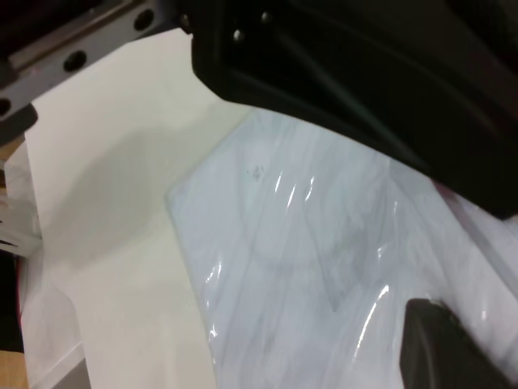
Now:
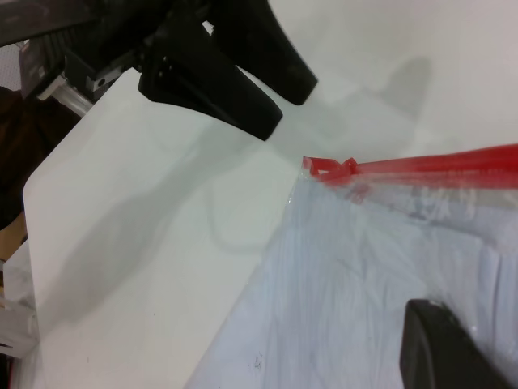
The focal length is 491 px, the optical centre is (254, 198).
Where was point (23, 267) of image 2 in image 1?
[23, 166]
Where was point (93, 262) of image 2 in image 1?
[95, 155]
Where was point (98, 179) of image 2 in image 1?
[96, 63]
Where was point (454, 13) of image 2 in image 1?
out of view
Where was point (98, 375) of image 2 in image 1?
[105, 272]
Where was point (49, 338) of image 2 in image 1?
[52, 233]
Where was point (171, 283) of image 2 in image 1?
[182, 176]
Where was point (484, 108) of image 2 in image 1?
out of view
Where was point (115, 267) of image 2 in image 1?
[119, 159]
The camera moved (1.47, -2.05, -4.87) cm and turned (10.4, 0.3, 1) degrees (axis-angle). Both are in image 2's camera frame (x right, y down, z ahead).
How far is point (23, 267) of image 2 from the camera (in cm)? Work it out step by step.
In image 1: (23, 166)
Lens distortion: small
With the camera's turn undone = (23, 166) rotated by (-10.4, -0.3, -1) degrees = (19, 260)
Parallax in y = 260 - 267 = -7 px, too small to triangulate
Depth by eye ~ 134.5 cm
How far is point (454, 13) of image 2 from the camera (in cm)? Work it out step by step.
In image 1: out of view, so can't triangulate
Depth by eye ~ 39.0 cm
